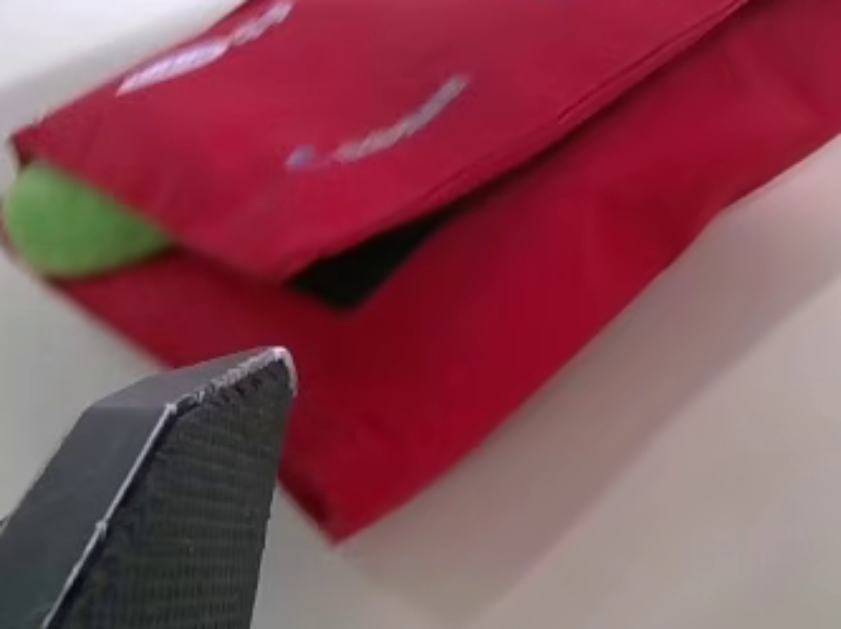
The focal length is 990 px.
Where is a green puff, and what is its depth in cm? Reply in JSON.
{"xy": [66, 226], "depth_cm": 22.1}
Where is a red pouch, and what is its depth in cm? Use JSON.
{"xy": [435, 150], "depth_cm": 19.3}
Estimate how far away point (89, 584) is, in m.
0.061
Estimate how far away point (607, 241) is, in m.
0.201
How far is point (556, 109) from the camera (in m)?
0.196
